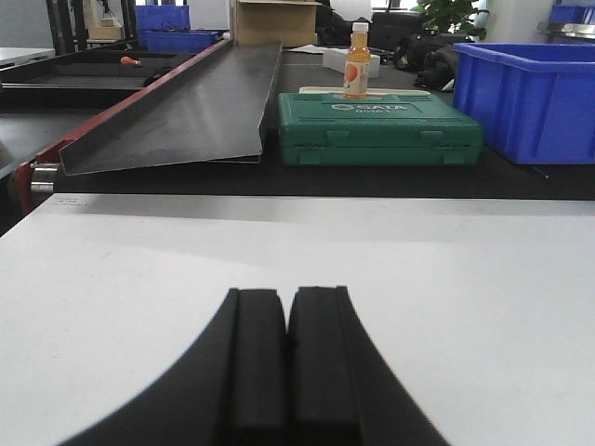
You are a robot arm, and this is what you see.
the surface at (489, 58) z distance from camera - 34 in
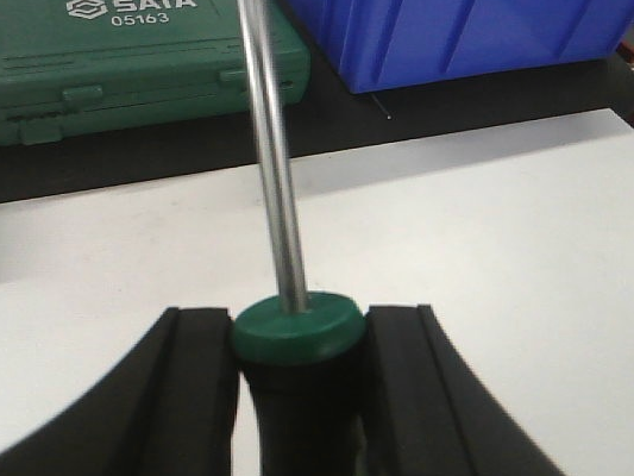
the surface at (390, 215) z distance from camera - 26 in
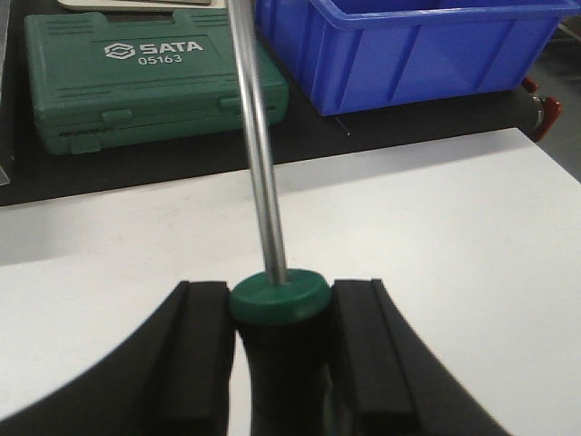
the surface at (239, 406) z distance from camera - 17 in
